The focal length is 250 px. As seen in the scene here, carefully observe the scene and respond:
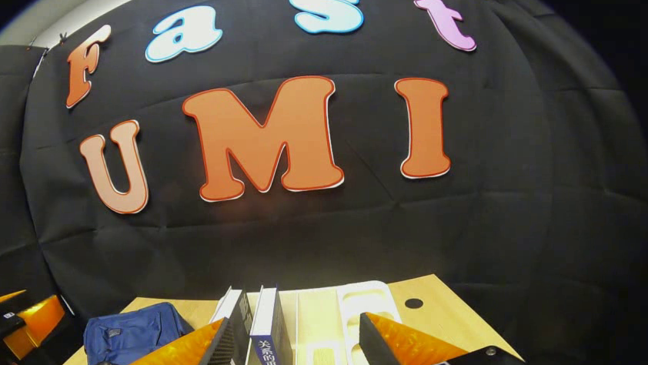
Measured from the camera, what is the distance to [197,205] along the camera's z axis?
1.843 feet

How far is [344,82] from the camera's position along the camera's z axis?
0.542 m

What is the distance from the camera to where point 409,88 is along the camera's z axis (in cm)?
56.6

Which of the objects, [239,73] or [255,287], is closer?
[239,73]

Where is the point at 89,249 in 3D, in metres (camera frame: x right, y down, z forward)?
(-0.711, 0.209, 0.473)

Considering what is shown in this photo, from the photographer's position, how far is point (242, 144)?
53.7 centimetres

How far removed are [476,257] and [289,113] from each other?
0.797 meters

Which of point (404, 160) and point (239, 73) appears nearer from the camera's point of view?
point (239, 73)

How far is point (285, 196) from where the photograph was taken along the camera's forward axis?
0.586 metres

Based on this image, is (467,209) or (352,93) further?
(467,209)

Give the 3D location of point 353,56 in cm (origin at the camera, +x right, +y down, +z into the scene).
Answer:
(8.5, -35.2, 53.4)

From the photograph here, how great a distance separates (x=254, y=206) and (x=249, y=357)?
1.277 ft

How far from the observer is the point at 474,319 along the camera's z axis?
456 millimetres

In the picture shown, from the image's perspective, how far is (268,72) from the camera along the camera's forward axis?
51.3cm

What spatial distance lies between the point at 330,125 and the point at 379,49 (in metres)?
0.275

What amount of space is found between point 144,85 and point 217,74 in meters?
0.202

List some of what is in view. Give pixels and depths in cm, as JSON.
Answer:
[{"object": "bag", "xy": [128, 334], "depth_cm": 32.2}, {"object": "rack", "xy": [350, 342], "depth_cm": 31.4}]

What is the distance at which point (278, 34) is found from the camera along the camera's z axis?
0.496 meters
